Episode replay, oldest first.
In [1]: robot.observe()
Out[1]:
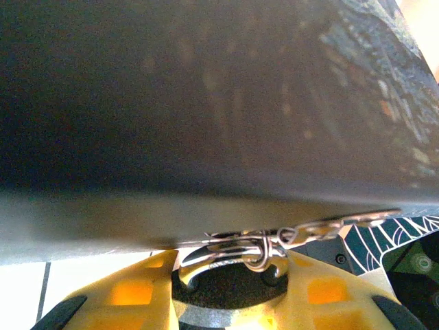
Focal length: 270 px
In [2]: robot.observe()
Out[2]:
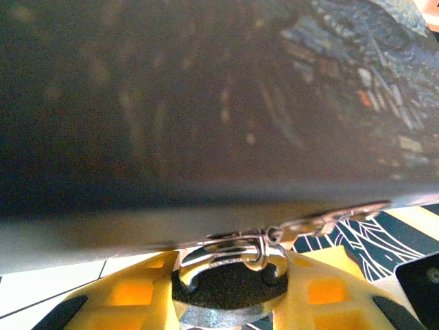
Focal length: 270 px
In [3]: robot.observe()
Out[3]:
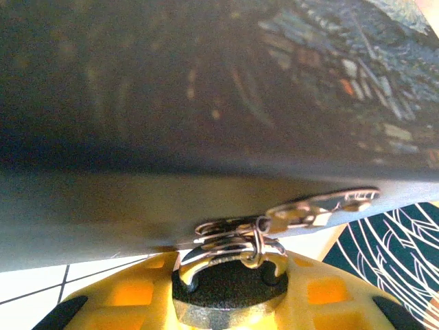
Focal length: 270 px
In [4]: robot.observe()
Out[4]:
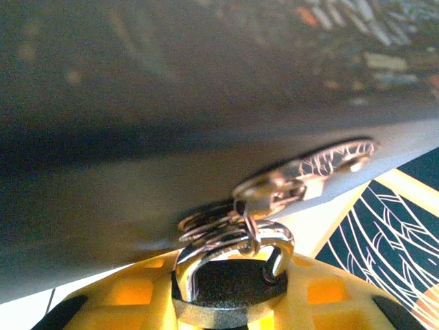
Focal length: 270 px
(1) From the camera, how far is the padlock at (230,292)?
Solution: 2.8 in.
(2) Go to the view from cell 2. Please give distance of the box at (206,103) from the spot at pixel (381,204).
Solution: 2.0 in.
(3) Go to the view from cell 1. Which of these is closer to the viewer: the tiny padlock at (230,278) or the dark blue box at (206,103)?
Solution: The dark blue box.
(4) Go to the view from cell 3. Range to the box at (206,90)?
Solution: 2.0 in.
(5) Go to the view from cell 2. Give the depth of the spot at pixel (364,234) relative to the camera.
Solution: 22.9 in.
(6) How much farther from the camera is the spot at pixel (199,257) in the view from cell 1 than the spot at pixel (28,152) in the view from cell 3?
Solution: 1.4 in.
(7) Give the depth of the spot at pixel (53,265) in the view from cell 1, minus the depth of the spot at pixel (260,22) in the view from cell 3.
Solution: 5.2 in.
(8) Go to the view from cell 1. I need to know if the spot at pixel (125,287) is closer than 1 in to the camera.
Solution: No.
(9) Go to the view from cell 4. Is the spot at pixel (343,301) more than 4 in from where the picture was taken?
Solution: No.
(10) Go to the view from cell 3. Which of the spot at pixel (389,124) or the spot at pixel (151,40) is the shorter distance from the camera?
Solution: The spot at pixel (151,40).
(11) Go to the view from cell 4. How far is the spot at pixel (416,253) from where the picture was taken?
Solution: 21.3 in.
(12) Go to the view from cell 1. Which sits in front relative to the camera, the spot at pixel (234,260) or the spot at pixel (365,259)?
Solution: The spot at pixel (234,260).
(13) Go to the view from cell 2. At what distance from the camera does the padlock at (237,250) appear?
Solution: 2.7 in.
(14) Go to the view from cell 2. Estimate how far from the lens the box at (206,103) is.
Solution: 1.9 in.
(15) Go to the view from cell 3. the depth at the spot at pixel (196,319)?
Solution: 2.9 in.
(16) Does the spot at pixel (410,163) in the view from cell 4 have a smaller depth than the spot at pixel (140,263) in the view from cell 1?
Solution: No.
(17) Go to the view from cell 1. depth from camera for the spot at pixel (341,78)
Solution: 2.6 in.
